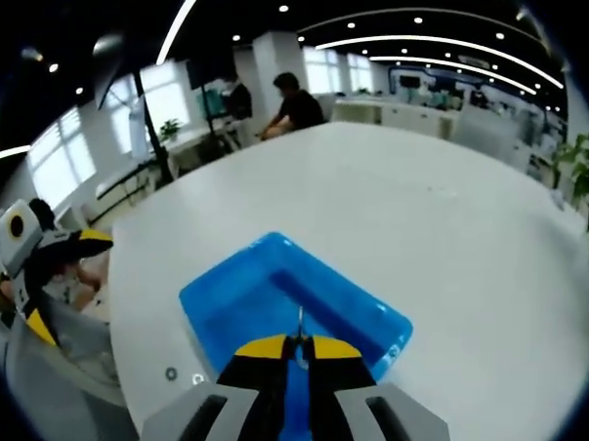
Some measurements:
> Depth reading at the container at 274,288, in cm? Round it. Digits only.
22
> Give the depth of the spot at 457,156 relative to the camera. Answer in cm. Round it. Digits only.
51
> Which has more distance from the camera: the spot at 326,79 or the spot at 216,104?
spot at 326,79
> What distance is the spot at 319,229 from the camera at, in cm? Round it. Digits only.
30
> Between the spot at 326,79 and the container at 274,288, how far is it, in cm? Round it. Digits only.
510
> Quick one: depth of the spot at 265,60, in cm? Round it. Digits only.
279
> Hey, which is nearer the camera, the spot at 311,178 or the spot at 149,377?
spot at 149,377
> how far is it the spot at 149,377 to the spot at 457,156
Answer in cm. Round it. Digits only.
89
